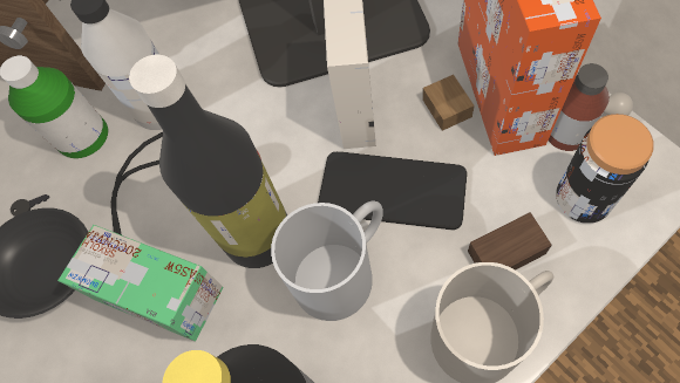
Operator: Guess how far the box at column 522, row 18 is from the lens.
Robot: 491 millimeters
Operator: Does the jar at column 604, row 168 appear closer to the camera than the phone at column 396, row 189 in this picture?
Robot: yep
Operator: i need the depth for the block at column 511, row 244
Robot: 607 millimeters
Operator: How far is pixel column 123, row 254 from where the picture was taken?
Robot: 595 millimeters
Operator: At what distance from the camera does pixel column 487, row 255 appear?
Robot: 605 millimeters
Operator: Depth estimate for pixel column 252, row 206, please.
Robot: 534 millimeters
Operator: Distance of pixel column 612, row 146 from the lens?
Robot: 525 millimeters
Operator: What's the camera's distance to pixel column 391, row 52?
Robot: 745 millimeters
